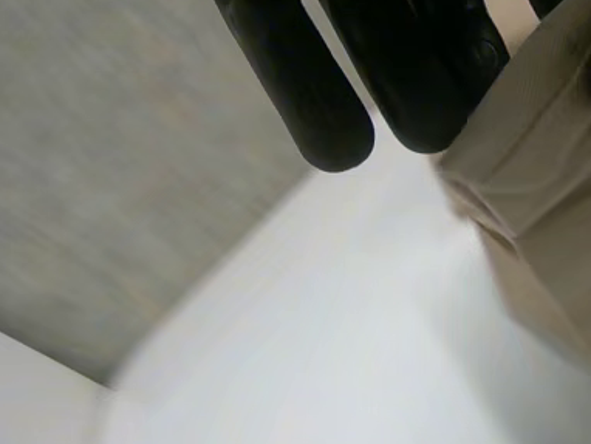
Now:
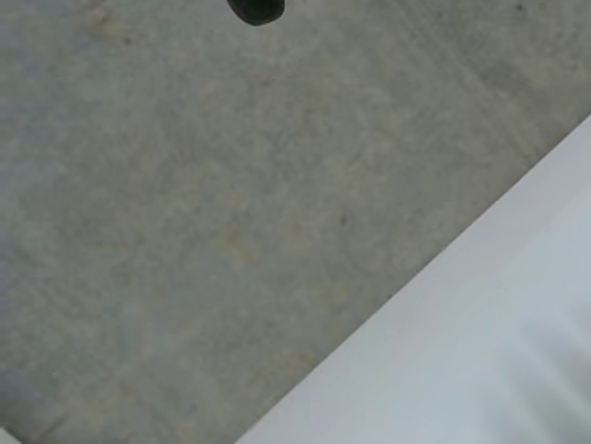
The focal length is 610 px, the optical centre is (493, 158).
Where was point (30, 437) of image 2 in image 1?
out of view
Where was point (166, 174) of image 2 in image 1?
[76, 26]
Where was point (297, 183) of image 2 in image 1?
[227, 34]
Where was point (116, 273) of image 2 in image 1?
[36, 136]
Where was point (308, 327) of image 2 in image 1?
[254, 182]
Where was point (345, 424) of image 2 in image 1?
[312, 266]
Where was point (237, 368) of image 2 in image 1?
[184, 227]
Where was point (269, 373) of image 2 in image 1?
[219, 229]
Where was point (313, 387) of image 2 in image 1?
[267, 239]
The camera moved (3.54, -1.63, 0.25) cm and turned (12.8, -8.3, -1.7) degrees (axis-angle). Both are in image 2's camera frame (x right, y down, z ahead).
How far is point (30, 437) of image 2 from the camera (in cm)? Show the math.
In image 1: out of view, so can't triangulate
Depth by eye ~ 58.1 cm
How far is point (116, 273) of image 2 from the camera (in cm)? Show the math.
In image 1: (36, 136)
Lens distortion: too large to triangulate
Depth by eye ~ 59.7 cm
